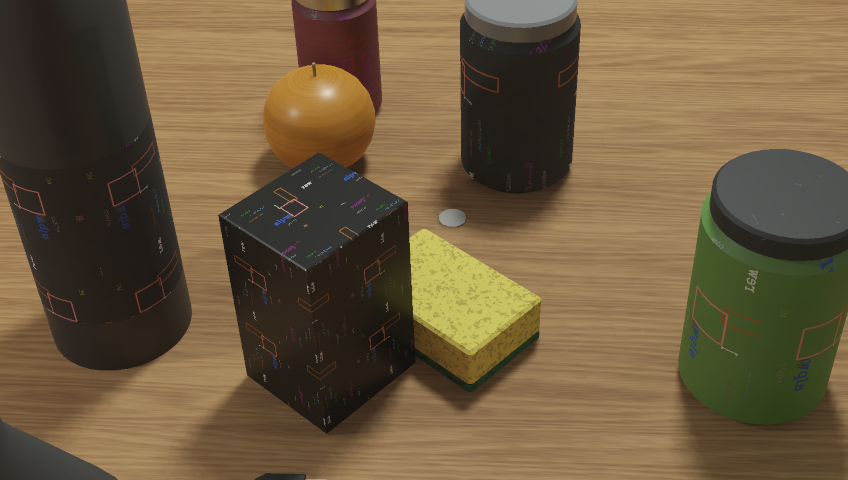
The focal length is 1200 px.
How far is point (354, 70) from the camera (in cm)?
89.5
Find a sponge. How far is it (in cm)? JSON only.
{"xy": [467, 313], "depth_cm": 71.8}
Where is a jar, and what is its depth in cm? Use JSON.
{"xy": [518, 91], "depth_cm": 79.7}
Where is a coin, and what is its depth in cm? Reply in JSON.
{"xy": [452, 218], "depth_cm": 83.7}
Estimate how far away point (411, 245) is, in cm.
76.7
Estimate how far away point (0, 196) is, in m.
0.875
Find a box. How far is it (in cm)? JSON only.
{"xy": [321, 288], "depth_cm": 62.8}
